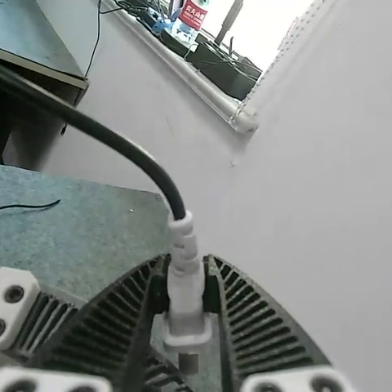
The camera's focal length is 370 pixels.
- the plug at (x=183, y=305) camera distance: 11 centimetres.
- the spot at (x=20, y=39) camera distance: 111 centimetres.
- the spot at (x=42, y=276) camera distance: 49 centimetres.
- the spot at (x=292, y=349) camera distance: 8 centimetres.
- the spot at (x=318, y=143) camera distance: 56 centimetres.
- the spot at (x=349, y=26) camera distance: 56 centimetres.
